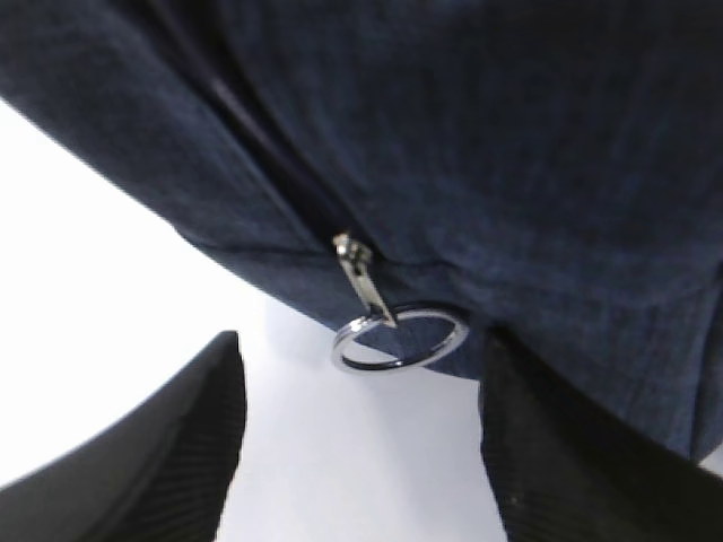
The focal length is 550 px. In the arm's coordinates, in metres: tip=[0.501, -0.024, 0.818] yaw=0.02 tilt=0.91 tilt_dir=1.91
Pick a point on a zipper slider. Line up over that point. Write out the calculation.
Zipper slider: at (355, 254)
Spot straight below the gripper: (436, 409)
Error right in the image: about 0.011 m, after correcting for the viewing angle (in raw pixels, the point is left of the landing spot)
Error up in the image: about 0.013 m
Image right, in the arm's axes = (cos(yaw), sin(yaw)) = (cos(0.02), sin(0.02)) = (1.000, 0.020)
Image up, in the arm's axes = (-sin(yaw), cos(yaw)) = (-0.020, 1.000)
Move = error right * image right + error up * image up = 0.011 * (1.000, 0.020) + 0.013 * (-0.020, 1.000) = (0.011, 0.013) m
Goal = tip + move = (0.501, -0.024) + (0.011, 0.013) = (0.512, -0.011) m
Length of the move = sqrt(0.011^2 + 0.013^2) = 0.017 m
Lined up to begin with (within 0.02 m)? 0.017 < 0.02, so yes
